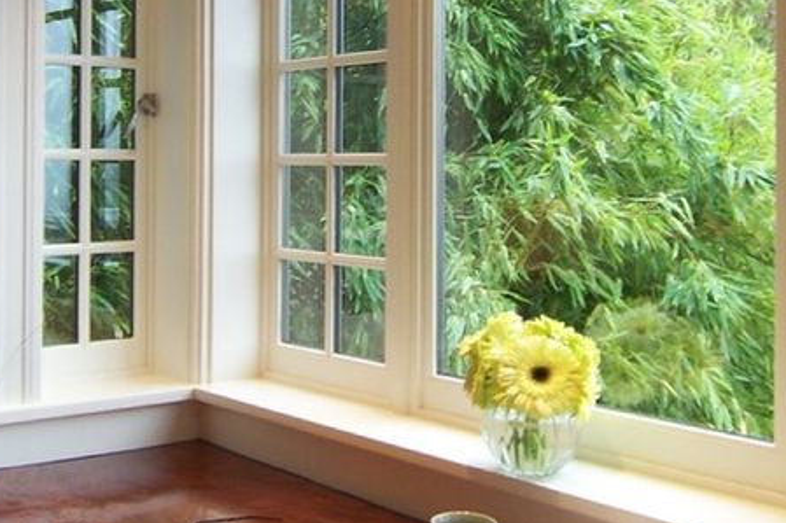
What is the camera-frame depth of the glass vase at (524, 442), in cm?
181.9
